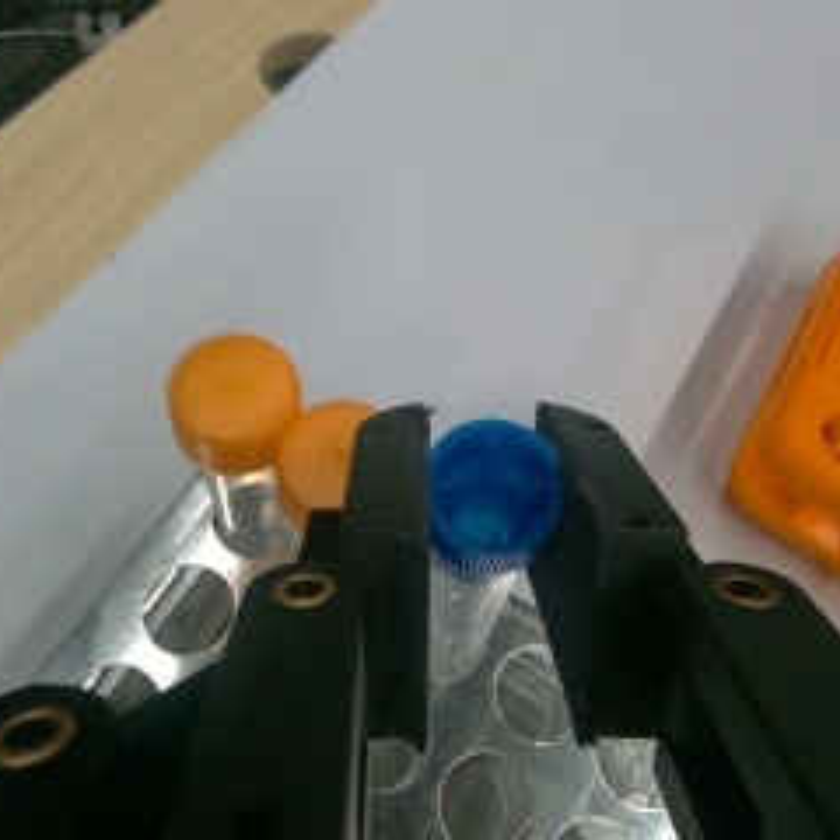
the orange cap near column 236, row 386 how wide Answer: 19 millimetres
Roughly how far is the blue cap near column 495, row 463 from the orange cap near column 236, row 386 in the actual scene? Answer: 45 millimetres
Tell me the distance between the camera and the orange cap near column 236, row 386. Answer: 117 millimetres
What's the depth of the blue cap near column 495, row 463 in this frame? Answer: 94 millimetres
